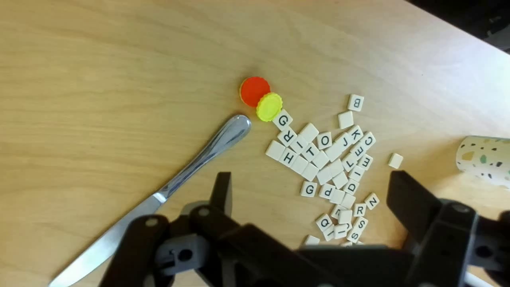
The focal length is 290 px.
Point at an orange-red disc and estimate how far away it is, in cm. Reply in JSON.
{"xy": [254, 91], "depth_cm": 30.1}
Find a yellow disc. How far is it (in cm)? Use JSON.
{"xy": [269, 106], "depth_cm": 31.2}
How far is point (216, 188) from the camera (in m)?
0.135
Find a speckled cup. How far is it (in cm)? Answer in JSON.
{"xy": [482, 159], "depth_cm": 41.1}
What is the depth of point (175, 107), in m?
0.288
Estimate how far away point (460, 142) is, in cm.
44.9
